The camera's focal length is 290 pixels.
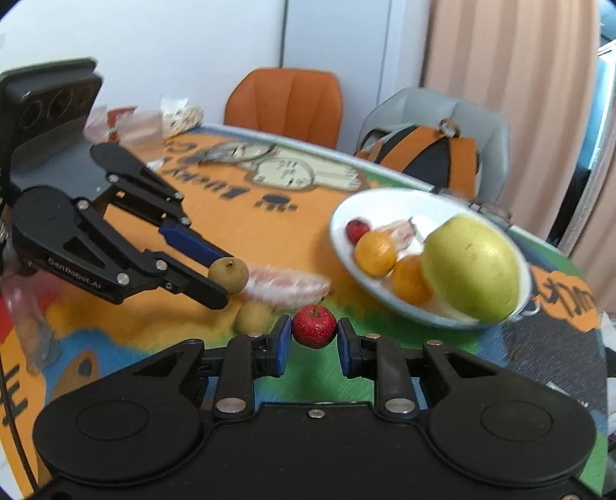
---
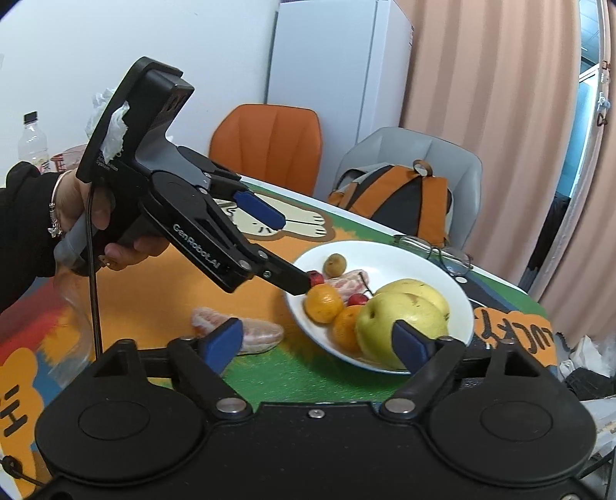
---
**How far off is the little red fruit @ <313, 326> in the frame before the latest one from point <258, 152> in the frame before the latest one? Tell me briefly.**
I'd say 16.2 inches.

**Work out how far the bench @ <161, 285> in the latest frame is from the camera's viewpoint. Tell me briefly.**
That's 11.7 inches.

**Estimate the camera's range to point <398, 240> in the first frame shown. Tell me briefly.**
Maybe 10.2 inches.

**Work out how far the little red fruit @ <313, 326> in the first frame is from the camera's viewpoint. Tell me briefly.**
5.5 inches or so.

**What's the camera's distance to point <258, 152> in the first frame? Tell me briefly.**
Roughly 18.6 inches from the viewpoint.

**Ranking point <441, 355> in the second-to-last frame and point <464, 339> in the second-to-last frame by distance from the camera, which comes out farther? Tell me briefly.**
My answer is point <464, 339> in the second-to-last frame.

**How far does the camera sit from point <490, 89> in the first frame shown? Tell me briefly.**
38.9 inches or so.

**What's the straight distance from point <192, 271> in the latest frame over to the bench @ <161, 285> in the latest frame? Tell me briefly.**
Approximately 1.7 inches.

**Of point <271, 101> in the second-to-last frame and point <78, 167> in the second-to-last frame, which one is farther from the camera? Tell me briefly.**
Point <271, 101> in the second-to-last frame is farther.

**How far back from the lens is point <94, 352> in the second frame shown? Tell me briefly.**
Around 7.8 inches.

